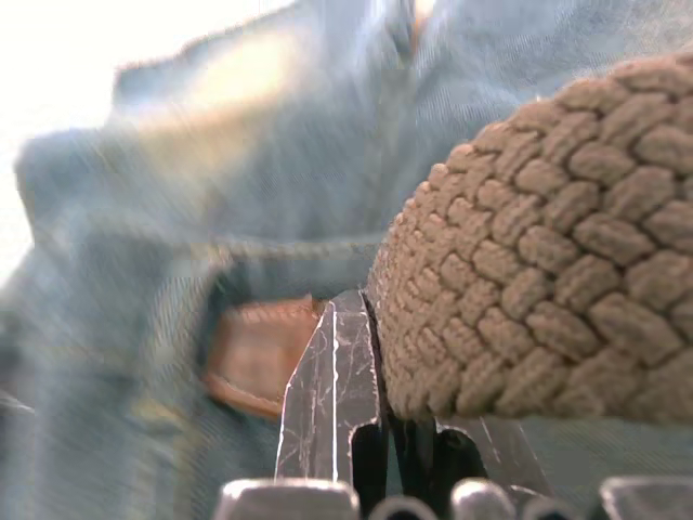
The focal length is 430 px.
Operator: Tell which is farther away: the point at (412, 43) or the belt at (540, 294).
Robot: Depth comparison of the point at (412, 43) and the belt at (540, 294): the farther is the point at (412, 43).
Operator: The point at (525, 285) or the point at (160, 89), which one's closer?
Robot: Weighing the point at (160, 89) against the point at (525, 285) for camera distance, the nearer is the point at (525, 285).
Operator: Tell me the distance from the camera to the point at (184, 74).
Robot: By my estimate, the point at (184, 74) is 300 mm from the camera.
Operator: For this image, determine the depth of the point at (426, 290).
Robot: The scene depth at the point at (426, 290) is 63 mm.
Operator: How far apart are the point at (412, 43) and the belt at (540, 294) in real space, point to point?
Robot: The actual distance between the point at (412, 43) and the belt at (540, 294) is close to 183 mm.
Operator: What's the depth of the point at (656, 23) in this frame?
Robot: The distance between the camera and the point at (656, 23) comes out to 156 mm.
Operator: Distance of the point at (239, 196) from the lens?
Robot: The z-distance from the camera to the point at (239, 196) is 188 mm.
